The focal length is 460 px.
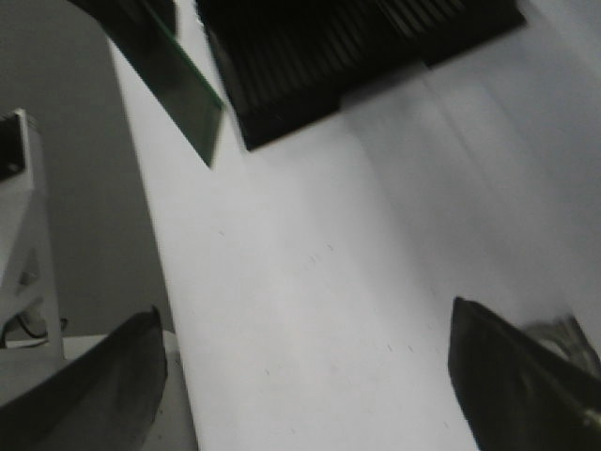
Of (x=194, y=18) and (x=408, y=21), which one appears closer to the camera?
(x=408, y=21)

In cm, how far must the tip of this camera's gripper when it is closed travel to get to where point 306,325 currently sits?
23.1

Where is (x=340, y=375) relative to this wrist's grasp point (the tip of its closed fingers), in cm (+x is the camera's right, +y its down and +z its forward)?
(2.7, 8.0, 20.6)

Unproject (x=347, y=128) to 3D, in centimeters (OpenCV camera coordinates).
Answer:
(4.4, -7.6, 40.7)

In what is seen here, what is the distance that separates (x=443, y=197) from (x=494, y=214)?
38 millimetres

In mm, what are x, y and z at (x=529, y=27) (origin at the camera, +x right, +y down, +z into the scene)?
(201, -162, 405)

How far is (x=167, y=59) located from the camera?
0.583 feet

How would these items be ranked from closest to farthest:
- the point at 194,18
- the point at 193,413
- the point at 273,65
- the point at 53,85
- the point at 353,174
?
the point at 193,413 < the point at 353,174 < the point at 273,65 < the point at 194,18 < the point at 53,85

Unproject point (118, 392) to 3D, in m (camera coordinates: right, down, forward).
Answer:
(-0.035, 0.034, 0.090)

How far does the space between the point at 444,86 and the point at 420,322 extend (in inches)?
8.05

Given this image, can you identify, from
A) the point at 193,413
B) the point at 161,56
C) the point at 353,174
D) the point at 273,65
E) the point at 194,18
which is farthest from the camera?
the point at 194,18

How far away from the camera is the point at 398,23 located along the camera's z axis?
39.6cm

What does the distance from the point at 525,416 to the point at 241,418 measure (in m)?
0.28

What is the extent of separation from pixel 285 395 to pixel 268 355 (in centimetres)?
3.0

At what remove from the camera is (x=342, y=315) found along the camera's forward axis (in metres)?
0.34

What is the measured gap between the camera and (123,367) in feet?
0.30

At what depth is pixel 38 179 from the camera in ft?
1.61

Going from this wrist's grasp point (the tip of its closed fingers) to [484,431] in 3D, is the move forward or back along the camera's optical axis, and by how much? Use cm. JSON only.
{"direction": "back", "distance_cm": 1.8}

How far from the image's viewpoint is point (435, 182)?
36.7 cm

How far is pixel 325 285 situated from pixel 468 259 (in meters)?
0.11

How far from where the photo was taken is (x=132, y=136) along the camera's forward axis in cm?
46.4

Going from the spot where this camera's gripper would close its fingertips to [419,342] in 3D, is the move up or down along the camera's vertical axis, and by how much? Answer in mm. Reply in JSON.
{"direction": "down", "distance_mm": 56}

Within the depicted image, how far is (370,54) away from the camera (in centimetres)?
39.2

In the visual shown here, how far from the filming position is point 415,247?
34.9 centimetres

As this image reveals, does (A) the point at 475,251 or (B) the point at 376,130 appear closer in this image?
(A) the point at 475,251

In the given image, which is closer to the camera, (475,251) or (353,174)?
(475,251)

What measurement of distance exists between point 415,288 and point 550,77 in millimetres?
211
